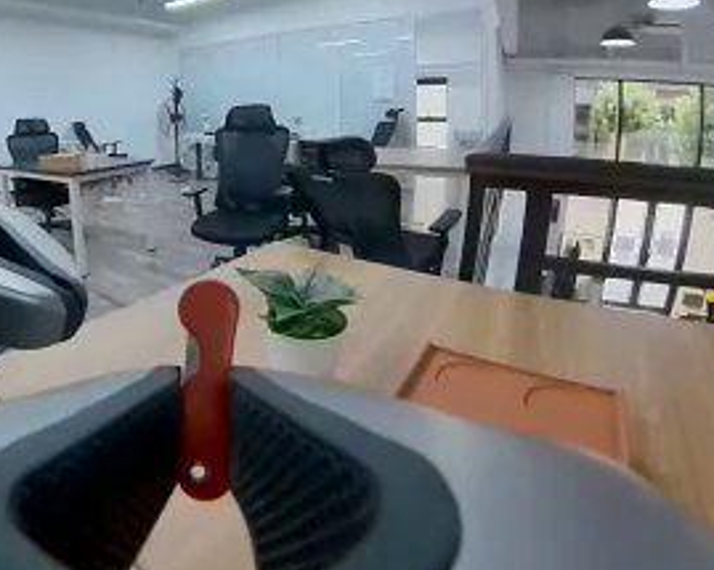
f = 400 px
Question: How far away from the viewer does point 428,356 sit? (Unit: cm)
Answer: 54.9 cm

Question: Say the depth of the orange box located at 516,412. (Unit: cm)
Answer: 47.5 cm

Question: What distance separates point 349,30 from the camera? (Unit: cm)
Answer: 498.9 cm

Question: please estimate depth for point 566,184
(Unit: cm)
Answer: 94.2 cm

